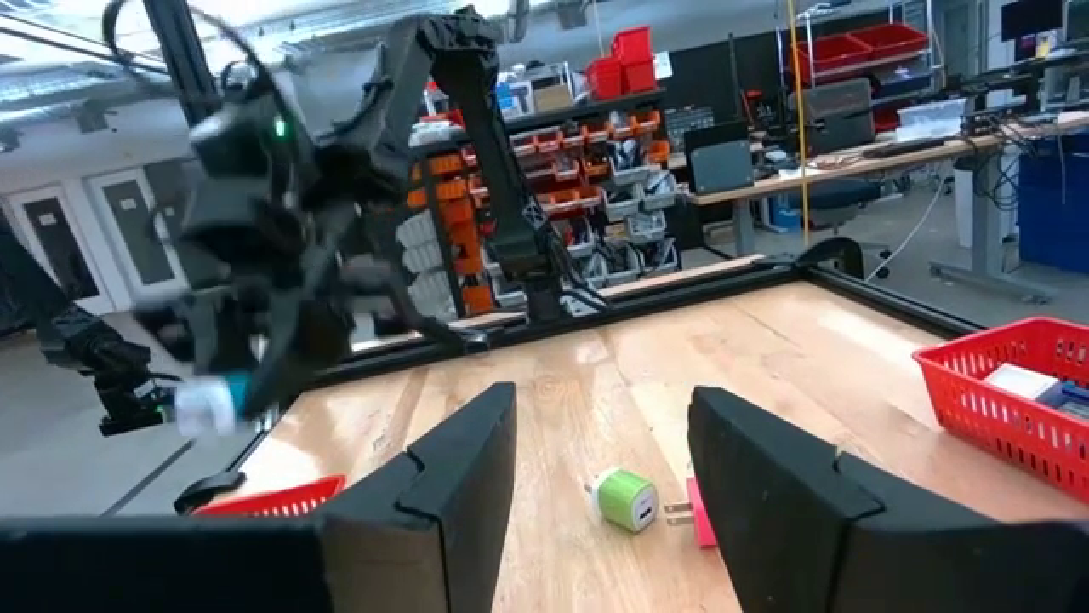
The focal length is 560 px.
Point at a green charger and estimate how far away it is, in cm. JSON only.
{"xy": [621, 492], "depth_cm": 35.9}
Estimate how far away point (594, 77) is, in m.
2.387
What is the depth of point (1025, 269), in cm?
273.9
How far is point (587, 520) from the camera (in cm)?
37.6
